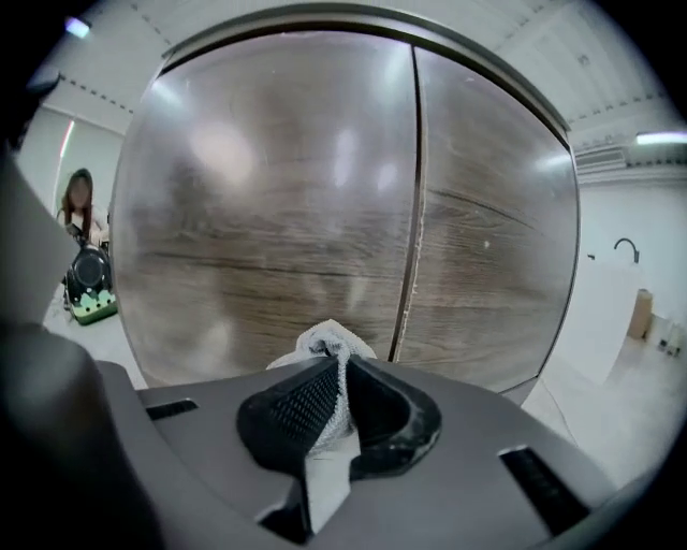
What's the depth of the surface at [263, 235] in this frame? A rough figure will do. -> ~33 cm
